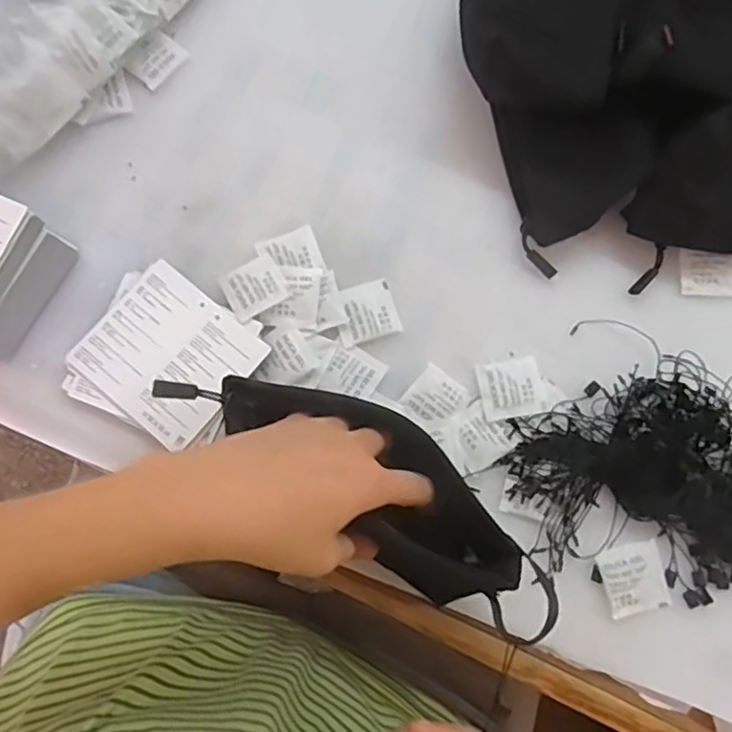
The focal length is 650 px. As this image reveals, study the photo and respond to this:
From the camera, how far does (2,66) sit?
1.395ft

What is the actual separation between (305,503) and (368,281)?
0.188 m

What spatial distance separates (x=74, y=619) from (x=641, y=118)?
49.4 centimetres

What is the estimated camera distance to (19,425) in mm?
428

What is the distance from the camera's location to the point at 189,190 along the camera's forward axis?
1.511ft

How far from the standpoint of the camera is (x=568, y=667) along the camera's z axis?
401 millimetres

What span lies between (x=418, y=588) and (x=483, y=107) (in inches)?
13.26

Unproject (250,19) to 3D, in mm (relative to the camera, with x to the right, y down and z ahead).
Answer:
(-86, -259, 483)

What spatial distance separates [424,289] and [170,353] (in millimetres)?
174

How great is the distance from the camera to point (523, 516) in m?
0.412

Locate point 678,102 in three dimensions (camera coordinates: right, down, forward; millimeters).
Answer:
(196, -165, 406)

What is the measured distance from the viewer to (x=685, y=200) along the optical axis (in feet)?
1.420

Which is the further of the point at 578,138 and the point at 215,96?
the point at 215,96

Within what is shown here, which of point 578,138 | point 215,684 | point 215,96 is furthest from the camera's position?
point 215,96

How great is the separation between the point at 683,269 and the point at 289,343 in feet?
0.909

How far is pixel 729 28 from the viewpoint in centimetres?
40.0

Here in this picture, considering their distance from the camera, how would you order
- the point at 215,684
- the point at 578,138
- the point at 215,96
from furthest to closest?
the point at 215,96 → the point at 578,138 → the point at 215,684

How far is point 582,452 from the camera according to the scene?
0.413 meters

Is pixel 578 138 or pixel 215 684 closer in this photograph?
pixel 215 684

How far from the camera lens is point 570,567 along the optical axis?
40.7 cm

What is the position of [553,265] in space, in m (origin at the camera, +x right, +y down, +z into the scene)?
(0.129, -0.069, 0.444)

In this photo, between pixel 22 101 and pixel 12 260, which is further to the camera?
pixel 22 101

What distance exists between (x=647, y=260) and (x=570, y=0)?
7.00 inches
